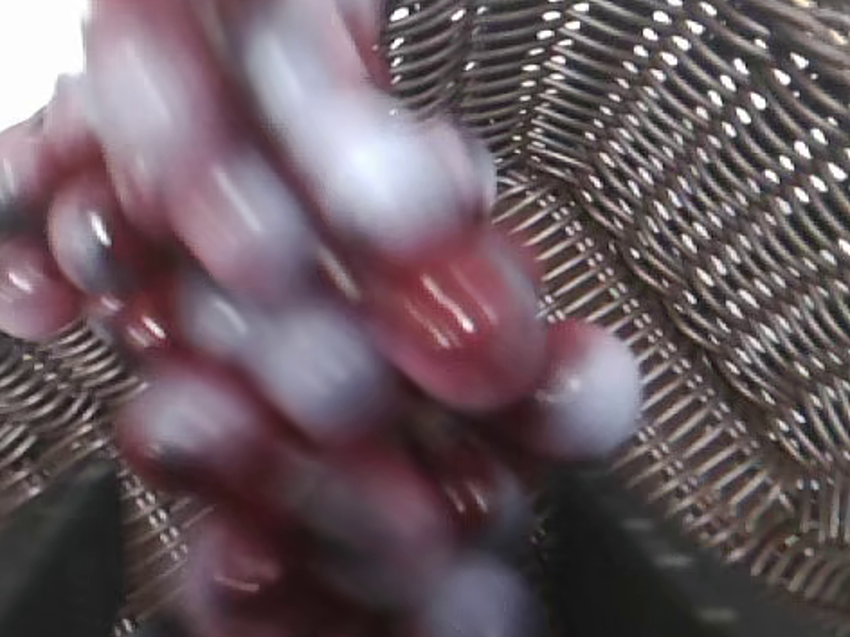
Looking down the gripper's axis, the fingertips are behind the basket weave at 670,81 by 12.7 cm.
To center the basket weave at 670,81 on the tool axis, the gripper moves 8.5 cm right and 4.4 cm up.
